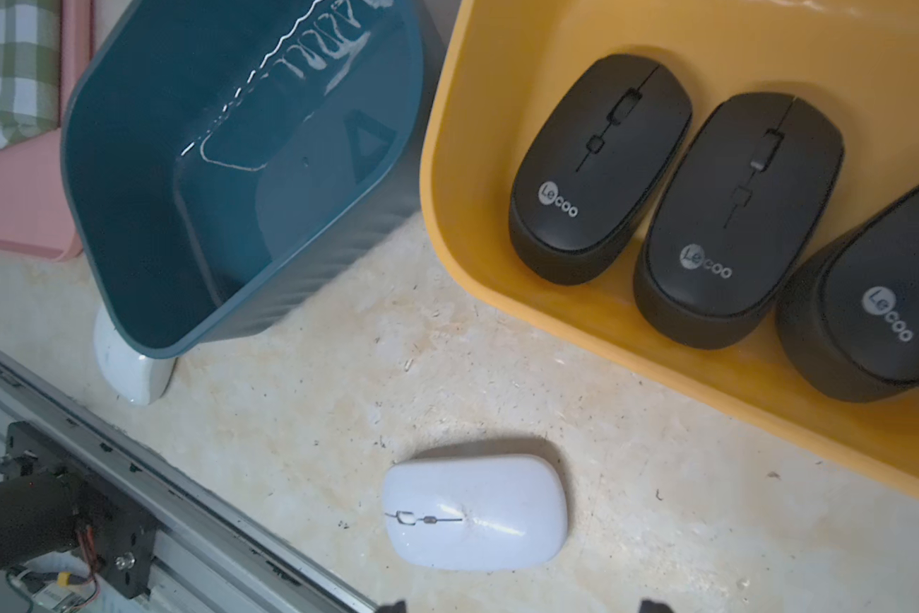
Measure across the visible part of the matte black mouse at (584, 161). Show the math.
True size ≈ 5.6 cm
Edge pixels: (536, 136), (650, 196)
Size in pixels = √((650 - 536)² + (196 - 136)²) = 129 px
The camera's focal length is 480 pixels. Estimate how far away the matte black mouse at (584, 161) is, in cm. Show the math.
Depth = focal length · true size / size in pixels = 480 · 5.6 / 129 = 20.8 cm
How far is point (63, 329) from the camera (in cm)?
40.7
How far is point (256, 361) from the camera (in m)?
0.324
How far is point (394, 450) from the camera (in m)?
0.288
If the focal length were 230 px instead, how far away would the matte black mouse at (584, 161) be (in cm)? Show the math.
Depth = focal length · true size / size in pixels = 230 · 5.6 / 129 = 10.0 cm
